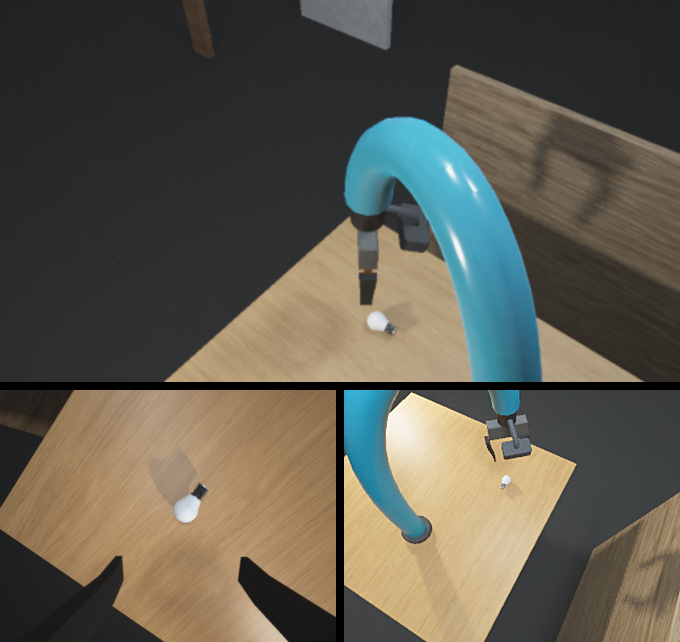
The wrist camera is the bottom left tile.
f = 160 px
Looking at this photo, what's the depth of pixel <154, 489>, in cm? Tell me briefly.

The depth of pixel <154, 489> is 20.8 cm.

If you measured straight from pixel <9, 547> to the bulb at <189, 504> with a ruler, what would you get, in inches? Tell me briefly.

The segment joining pixel <9, 547> and the bulb at <189, 504> has a length of 51.7 in.

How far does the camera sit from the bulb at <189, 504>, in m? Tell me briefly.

The estimated depth of the bulb at <189, 504> from the camera is 0.185 m.

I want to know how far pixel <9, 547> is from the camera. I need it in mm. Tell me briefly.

The camera sees pixel <9, 547> at a depth of 1001 mm.

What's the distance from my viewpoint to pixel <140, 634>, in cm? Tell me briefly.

Pixel <140, 634> has a depth from the camera of 116.1 cm.

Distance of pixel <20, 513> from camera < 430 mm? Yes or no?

Yes.

